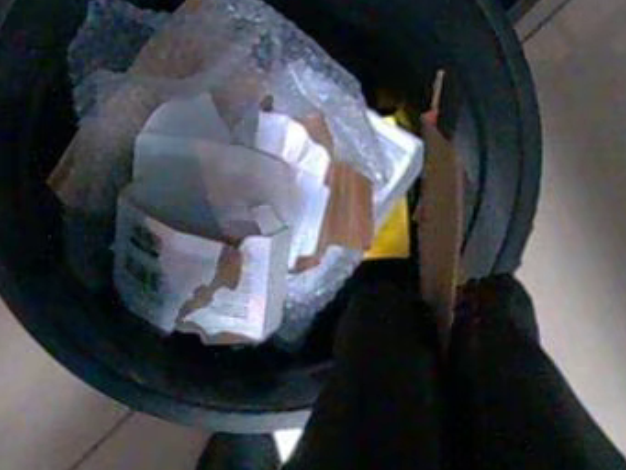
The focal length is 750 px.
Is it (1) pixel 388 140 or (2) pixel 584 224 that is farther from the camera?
(2) pixel 584 224

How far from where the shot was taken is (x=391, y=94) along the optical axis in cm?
44.9

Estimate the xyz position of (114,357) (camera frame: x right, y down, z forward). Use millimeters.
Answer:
(-88, 55, 340)

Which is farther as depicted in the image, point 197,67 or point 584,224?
point 584,224

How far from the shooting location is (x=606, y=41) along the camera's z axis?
607 mm

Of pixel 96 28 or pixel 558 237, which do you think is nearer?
pixel 96 28

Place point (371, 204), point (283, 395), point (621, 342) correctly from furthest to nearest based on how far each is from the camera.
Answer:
point (621, 342) > point (371, 204) > point (283, 395)

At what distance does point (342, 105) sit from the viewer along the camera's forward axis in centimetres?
41.6

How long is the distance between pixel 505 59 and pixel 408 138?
0.345 ft

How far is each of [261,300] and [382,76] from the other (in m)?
0.156

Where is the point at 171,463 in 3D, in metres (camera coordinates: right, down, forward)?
(-0.102, 0.167, 0.547)

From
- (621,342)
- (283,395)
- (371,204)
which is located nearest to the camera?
(283,395)

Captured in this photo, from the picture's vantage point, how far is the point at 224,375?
377 mm

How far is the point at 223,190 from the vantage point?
1.285ft

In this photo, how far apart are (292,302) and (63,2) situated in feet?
0.620

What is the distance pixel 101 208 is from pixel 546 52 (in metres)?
0.392

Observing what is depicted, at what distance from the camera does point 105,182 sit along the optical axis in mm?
394

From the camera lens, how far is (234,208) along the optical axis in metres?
0.391

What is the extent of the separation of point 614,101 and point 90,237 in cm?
43.5

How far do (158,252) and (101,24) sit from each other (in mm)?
117

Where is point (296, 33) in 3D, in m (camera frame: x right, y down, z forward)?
(-0.008, -0.109, 0.408)

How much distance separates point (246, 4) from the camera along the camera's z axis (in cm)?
40.1

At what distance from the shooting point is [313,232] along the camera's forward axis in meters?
0.413
